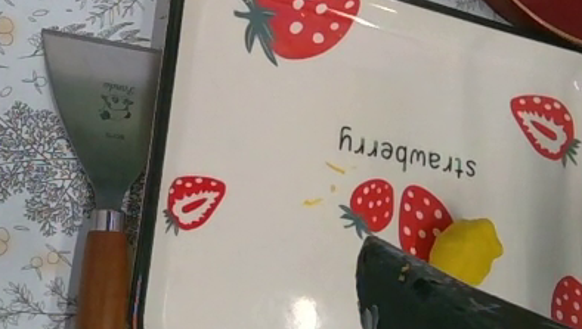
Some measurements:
From where the picture was taken, the tray seen at (250, 294) is about 37.0cm away.
The straight-line distance between the scraper seen at (102, 250) and the tray seen at (250, 294) is 9.6cm.
Checking the spot at (406, 180) against the scraper seen at (102, 250), the farther from the camera turns out to be the spot at (406, 180).
As the crow flies, the spot at (110, 230) to the spot at (371, 123) is 18.9cm.
